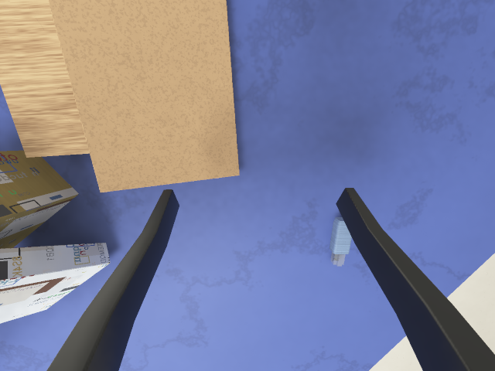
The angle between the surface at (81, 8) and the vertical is 72 deg.
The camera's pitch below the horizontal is 76 deg.
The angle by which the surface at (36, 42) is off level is 0 deg.
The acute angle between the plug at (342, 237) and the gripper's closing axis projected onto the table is 88 deg.
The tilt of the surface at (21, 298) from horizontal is 56 deg.
